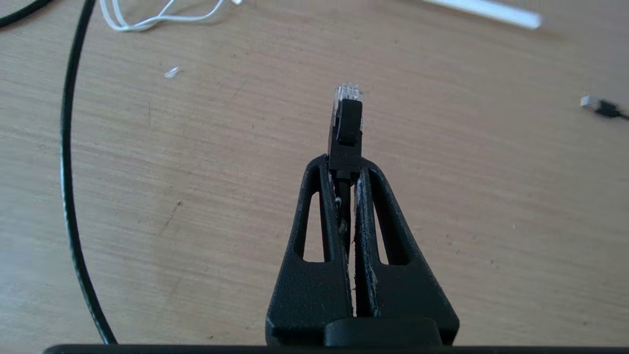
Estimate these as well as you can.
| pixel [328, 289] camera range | 7.7 centimetres |
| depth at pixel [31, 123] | 25.6 centimetres |
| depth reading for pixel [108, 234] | 24.9 centimetres |
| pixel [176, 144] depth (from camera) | 26.8 centimetres |
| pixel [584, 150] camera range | 30.2 centimetres |
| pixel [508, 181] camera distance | 28.8 centimetres |
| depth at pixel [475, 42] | 32.3 centimetres |
